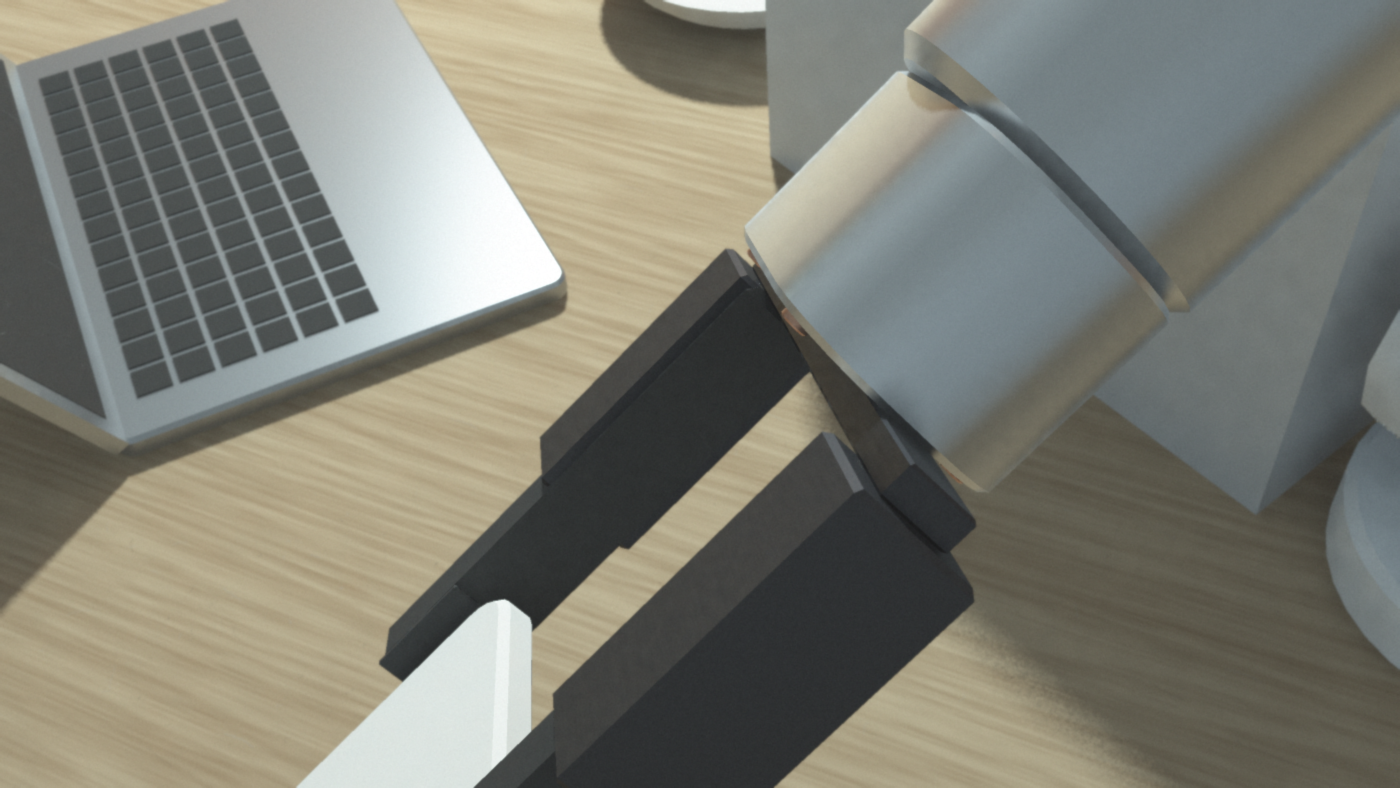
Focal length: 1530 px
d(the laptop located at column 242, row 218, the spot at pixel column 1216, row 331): 18 inches.
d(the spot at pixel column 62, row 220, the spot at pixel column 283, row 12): 7 inches.
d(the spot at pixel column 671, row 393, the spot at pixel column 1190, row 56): 4 inches.
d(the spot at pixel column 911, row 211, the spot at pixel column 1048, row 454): 18 inches.
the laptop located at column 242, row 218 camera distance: 29 inches.
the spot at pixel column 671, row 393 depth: 11 inches.
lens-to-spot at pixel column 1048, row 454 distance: 25 inches.
